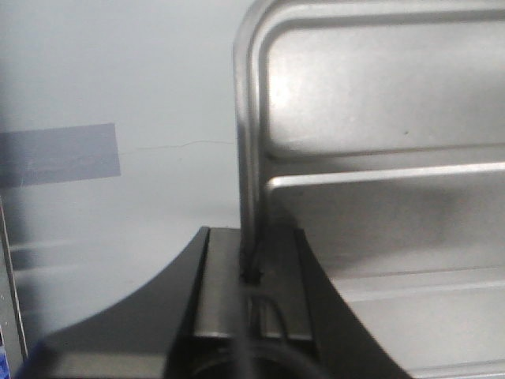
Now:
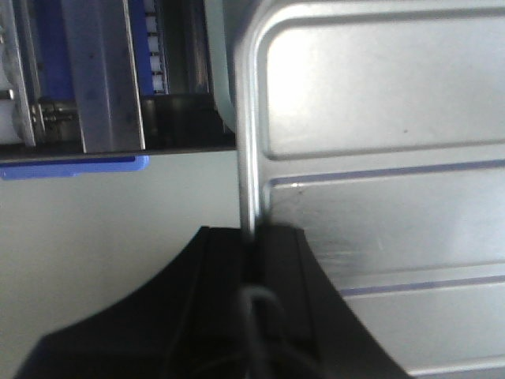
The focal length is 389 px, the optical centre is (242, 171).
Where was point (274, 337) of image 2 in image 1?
on the gripper
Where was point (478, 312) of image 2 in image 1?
[488, 314]
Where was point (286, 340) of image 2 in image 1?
on the gripper
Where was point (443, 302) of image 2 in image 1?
[452, 304]
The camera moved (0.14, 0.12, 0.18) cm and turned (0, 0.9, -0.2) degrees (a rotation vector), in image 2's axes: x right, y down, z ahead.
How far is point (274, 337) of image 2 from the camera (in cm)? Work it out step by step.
Match in image 1: it moves with the camera, so can't triangulate
Depth ≈ 7.0 cm
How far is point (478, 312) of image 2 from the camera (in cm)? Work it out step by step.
Match in image 1: (488, 314)
Lens distortion: small
With the camera's turn undone = (488, 314) rotated by (0, -0.9, 0.2) degrees = (479, 313)
Parallax in x = 479 - 478 = 1 px, too small to triangulate
Depth ≈ 14.5 cm
